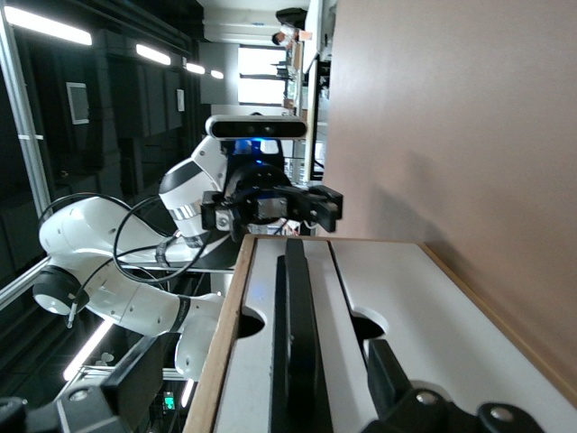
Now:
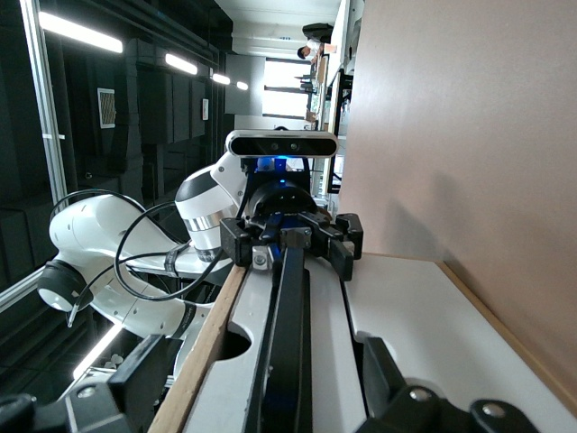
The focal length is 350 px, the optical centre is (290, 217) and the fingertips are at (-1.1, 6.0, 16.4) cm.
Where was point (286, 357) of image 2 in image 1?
[303, 328]
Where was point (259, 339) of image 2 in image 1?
[271, 319]
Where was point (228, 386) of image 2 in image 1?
[252, 357]
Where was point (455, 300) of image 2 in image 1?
[437, 278]
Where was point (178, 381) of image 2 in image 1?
[210, 356]
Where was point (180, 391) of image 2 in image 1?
[214, 364]
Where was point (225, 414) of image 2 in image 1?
[254, 379]
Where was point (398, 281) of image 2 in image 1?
[386, 263]
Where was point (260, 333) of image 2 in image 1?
[271, 313]
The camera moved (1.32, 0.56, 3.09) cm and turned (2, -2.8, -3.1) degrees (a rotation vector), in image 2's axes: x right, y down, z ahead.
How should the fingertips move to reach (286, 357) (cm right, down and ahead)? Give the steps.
In image 1: (303, 328)
Lens distortion: small
Without the rotation = (303, 328) rotated by (-2, 2.8, 3.1) degrees = (314, 343)
Parallax in x = 314 - 286 = 28 px
Pixels from centre = 314 - 290 = 24 px
Depth = (focal length * move right - pixels from centre * move ahead) / parallax = (350 * 1.32 - 24 * 3.09) / 28 = (462 - 74.16) / 28 = 387.84 / 28 = 13.9 cm
Right of the camera = (x - centre x) * depth / focal length = (286 - 290) * 13.9 / 350 = -0.2 cm
Down from the camera = (y - centre y) * depth / focal length = (357 - 217) * 13.9 / 350 = 5.6 cm
Offset = (right, down, depth) - fingertips = (-0.2, 5.6, 13.9) - (-1.1, 6.0, 16.4) = (0.9, -0.4, -2.5) cm
Between the fingers? yes
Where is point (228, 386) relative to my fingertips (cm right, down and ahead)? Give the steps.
In image 1: (252, 357)
Lens distortion: small
Without the rotation = (252, 357) rotated by (-2, 2.8, 3.1) degrees = (261, 369)
Parallax in x = 261 - 228 = 33 px
Pixels from centre = 261 - 290 = -29 px
Depth = (focal length * move right - pixels from centre * move ahead) / parallax = (350 * 1.32 - (-29) * 3.09) / 33 = (462 - (-89.61)) / 33 = 551.61 / 33 = 16.7 cm
Right of the camera = (x - centre x) * depth / focal length = (228 - 290) * 16.7 / 350 = -3.0 cm
Down from the camera = (y - centre y) * depth / focal length = (386 - 217) * 16.7 / 350 = 8.1 cm
Offset = (right, down, depth) - fingertips = (-3.0, 8.1, 16.7) - (-1.1, 6.0, 16.4) = (-1.9, 2.1, 0.3) cm
Between the fingers? no
